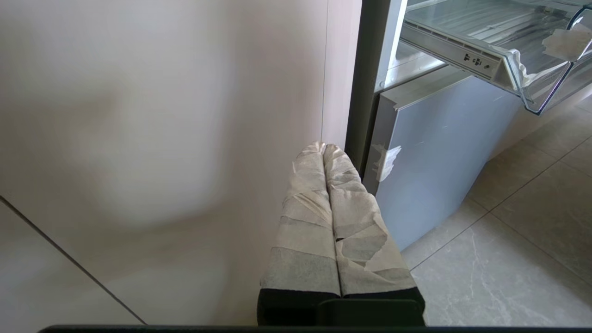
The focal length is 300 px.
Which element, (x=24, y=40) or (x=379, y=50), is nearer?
(x=24, y=40)

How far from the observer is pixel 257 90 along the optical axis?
17.48 inches

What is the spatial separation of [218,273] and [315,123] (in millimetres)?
399

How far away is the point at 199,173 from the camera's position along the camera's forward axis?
472 millimetres

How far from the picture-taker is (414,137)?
63.5 centimetres

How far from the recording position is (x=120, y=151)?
379mm

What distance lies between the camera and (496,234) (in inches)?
49.51

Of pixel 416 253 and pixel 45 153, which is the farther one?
pixel 416 253

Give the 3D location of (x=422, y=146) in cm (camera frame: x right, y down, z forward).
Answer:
(28.1, -5.0, 68.2)

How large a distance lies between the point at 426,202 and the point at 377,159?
0.410 m

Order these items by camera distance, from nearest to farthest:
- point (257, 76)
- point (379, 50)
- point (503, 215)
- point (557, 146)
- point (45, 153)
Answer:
point (45, 153) < point (257, 76) < point (379, 50) < point (503, 215) < point (557, 146)

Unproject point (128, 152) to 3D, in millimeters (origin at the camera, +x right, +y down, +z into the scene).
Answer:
(-214, -21, 386)

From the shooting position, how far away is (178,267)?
0.585 metres

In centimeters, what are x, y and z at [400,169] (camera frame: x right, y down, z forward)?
(23.6, 0.0, 69.1)

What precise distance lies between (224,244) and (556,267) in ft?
4.229

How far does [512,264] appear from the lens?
3.847 ft

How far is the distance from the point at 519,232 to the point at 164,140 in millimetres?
1431

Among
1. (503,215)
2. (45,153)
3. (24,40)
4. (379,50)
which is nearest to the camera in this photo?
(24,40)

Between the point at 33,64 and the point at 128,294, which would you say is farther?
the point at 128,294

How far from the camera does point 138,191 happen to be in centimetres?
42.9

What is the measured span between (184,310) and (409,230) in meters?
0.737

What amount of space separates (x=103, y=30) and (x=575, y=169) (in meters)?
1.952

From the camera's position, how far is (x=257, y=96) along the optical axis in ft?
1.476
